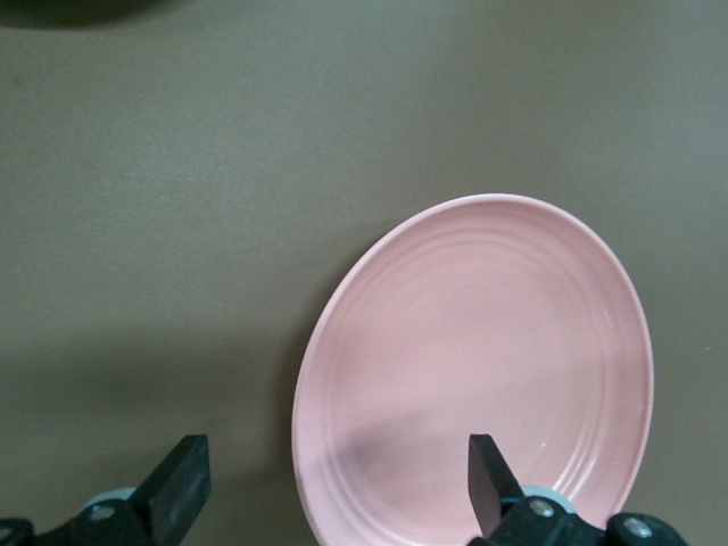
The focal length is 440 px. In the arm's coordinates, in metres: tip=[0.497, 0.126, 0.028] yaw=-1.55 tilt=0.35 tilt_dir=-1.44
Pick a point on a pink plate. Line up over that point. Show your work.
Pink plate: pixel (489, 341)
Where the gripper would land: (323, 421)
Offset right in the image ≈ 0.091 m
Offset up in the image ≈ 0.024 m
Image right, in the arm's axes = (cos(yaw), sin(yaw)) = (cos(-1.55), sin(-1.55)) = (0.021, -1.000)
Image up, in the arm's axes = (-sin(yaw), cos(yaw)) = (1.000, 0.021)
Move = offset right × image right + offset up × image up = 0.091 × (0.021, -1.000) + 0.024 × (1.000, 0.021) = (0.026, -0.090) m
New position = tip + move = (0.497, 0.126) + (0.026, -0.090) = (0.523, 0.036) m
Length of the move = √(0.026² + (-0.090)²) = 0.094 m
Lined up before the move (within 0.02 m)? 0.094 ≥ 0.02, so no
